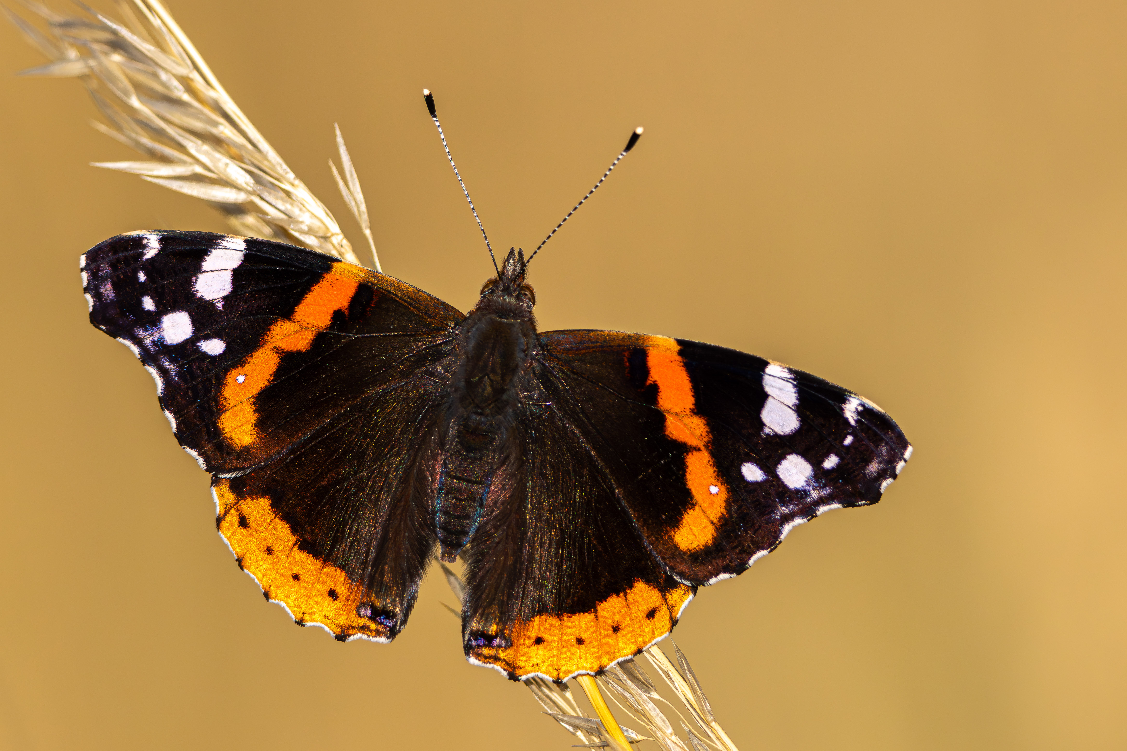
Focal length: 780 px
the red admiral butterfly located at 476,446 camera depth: 2.3 inches
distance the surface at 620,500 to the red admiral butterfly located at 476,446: 0.4 inches
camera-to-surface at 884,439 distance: 1.9 inches
